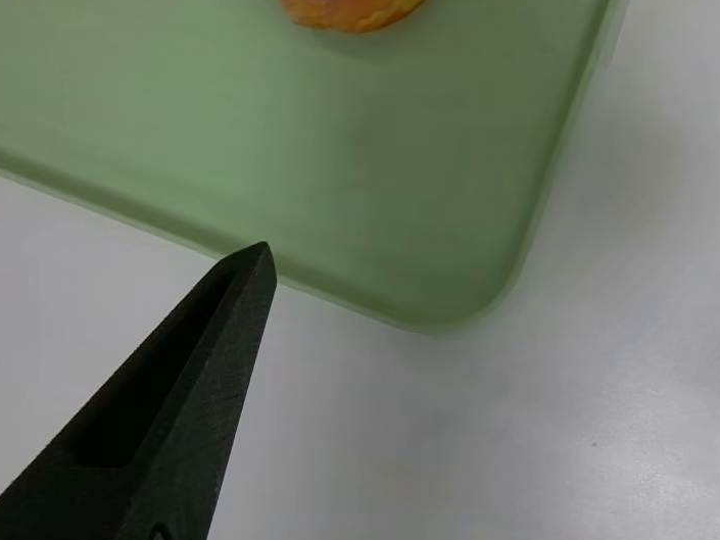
<question>Taking depth into account, what's the distance between the point at (400, 510) and the point at (346, 134) in mm? Roughly is fine.</question>
<answer>146 millimeters</answer>
<question>Depth of the point at (541, 391) from the viewer in mm? Roughly is fine.</question>
<answer>237 millimeters</answer>
<question>What depth does the camera see the point at (234, 89) at in mm? Roughly is fine.</question>
<answer>264 millimeters</answer>
<question>What's the depth of the point at (87, 395) in this frame in mm? Roughly is fine.</question>
<answer>293 millimeters</answer>
